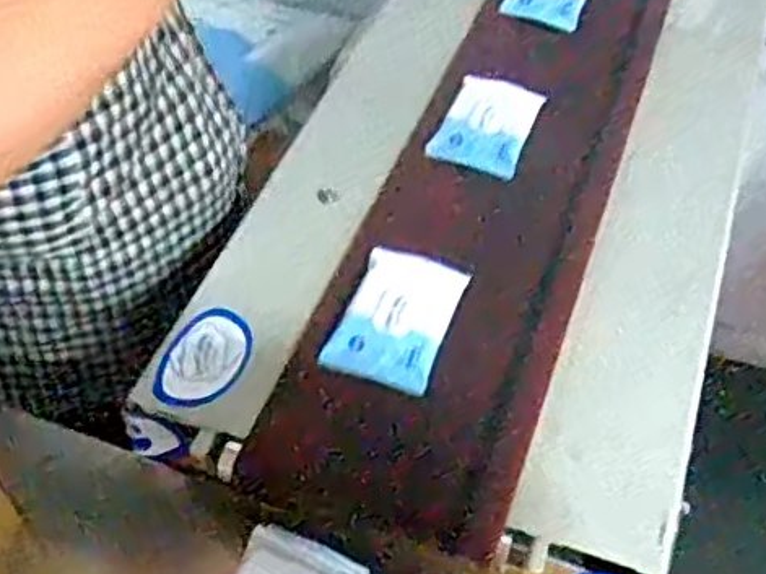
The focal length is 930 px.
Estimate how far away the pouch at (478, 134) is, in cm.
94.0
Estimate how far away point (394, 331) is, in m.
0.750
